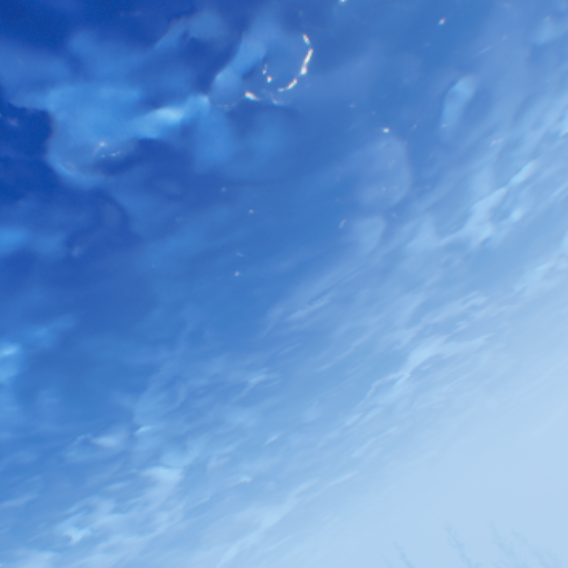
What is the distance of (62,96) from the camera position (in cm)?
709

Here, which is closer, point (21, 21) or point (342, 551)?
point (21, 21)

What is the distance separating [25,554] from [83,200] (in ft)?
49.3

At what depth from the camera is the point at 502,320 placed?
1061 inches

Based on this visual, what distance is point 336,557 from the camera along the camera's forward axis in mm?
67624

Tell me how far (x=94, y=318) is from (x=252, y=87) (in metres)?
5.51

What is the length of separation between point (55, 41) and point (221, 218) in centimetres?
477

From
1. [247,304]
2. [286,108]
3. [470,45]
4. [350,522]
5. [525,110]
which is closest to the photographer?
[286,108]

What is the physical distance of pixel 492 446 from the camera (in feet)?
205

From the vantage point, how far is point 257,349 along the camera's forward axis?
50.6ft

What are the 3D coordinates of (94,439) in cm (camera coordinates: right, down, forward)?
(-545, 448, 1387)

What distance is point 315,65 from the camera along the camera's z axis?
9429 mm

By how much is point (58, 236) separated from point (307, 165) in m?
5.24

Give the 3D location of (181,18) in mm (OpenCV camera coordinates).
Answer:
(-1486, -3705, 7432)

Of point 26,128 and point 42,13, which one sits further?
point 26,128

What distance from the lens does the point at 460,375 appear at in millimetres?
30562

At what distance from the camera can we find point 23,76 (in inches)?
260

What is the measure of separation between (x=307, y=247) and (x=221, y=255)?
2572mm

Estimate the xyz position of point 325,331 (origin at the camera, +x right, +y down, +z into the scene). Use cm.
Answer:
(123, 160, 1709)

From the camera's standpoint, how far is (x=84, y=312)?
10204 millimetres

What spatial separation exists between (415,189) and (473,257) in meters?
6.33

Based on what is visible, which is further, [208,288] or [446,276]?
[446,276]

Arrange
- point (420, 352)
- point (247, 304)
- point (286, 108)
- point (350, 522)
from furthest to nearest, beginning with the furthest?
point (350, 522)
point (420, 352)
point (247, 304)
point (286, 108)
